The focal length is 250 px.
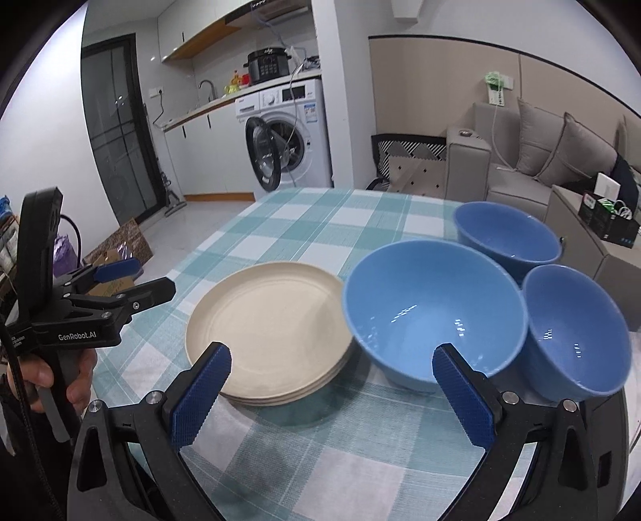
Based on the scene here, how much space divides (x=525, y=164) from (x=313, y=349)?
4.980 feet

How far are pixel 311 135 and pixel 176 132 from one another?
153.3cm

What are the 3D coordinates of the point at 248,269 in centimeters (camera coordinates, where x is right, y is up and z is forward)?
(-11.6, 1.0, 32.9)

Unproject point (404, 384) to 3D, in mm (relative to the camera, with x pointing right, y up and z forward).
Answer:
(55, -82, 171)

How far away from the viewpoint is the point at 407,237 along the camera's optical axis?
42.5 cm

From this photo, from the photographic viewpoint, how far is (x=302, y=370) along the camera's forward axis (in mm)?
239

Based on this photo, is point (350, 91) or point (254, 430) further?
point (350, 91)

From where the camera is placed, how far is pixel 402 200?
0.54 m

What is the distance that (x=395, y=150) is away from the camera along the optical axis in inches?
61.69

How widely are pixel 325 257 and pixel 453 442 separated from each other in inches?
12.71

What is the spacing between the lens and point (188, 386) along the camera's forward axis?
0.232ft

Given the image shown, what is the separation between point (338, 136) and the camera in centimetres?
119.7

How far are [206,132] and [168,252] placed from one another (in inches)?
40.26

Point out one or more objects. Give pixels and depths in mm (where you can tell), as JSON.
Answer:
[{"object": "white washing machine", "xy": [293, 136], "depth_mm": 1252}, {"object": "small blue bowl", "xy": [575, 333]}, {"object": "medium blue bowl", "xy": [506, 235], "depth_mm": 323}, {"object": "teal-and-white checked tablecloth", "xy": [305, 217], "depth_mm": 527}, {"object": "large sky-blue glazed bowl", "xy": [433, 313], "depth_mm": 263}]

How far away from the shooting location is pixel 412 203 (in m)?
0.53

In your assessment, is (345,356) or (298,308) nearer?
(345,356)

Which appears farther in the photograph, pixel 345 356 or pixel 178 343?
pixel 178 343

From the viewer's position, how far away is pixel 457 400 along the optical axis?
78 mm
